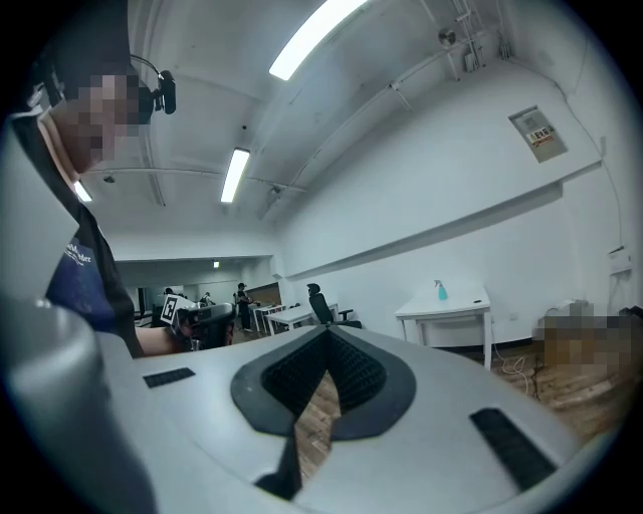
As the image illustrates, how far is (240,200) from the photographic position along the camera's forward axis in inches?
127.32

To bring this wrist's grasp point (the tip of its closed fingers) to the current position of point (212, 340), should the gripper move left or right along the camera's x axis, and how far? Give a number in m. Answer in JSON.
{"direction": "left", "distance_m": 0.261}

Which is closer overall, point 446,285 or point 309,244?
point 446,285

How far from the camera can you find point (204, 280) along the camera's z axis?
4.78 m

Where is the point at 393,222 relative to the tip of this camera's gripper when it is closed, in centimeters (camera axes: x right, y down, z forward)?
(82.6, -42.6, 166.3)

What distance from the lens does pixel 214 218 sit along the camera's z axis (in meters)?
3.19

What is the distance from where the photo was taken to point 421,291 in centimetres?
166.1

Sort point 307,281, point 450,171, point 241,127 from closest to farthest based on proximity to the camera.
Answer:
point 450,171, point 241,127, point 307,281

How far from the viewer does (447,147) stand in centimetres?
119.4

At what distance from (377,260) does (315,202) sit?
1.64m

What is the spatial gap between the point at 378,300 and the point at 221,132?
3.48 meters

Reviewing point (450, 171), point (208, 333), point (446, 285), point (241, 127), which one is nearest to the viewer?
point (208, 333)

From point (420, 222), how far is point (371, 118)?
64.07 inches

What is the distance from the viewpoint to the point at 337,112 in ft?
5.62

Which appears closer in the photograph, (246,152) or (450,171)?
(450,171)

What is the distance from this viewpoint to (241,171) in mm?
1838

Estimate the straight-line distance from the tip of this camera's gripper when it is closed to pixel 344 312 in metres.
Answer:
2.49

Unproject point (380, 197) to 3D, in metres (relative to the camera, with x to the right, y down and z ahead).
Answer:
(0.705, -0.734, 1.886)

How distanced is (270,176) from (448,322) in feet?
12.29

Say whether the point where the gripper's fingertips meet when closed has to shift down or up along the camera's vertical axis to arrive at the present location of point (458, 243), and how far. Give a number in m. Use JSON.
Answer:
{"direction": "up", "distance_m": 0.151}

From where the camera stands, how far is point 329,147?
2.14 meters

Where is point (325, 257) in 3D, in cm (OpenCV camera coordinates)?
(-3.7, 9.2, 273.1)

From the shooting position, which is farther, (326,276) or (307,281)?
(307,281)

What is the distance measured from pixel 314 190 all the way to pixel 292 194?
0.61 meters

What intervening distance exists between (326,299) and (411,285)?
68.31 inches

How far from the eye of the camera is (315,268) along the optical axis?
304.6 cm

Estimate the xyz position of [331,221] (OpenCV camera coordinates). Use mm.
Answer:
(69, -540, 2586)
